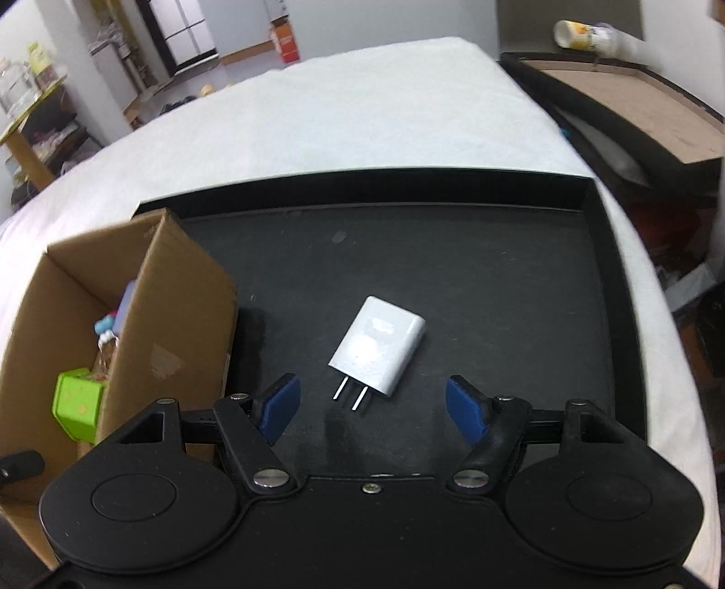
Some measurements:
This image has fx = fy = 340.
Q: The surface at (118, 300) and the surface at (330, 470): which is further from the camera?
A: surface at (118, 300)
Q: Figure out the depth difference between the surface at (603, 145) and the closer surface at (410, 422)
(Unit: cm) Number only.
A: 12.0
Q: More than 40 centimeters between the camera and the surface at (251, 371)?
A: No
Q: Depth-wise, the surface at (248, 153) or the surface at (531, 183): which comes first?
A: surface at (531, 183)
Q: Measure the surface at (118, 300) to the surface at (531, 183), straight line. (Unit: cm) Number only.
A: 34.1
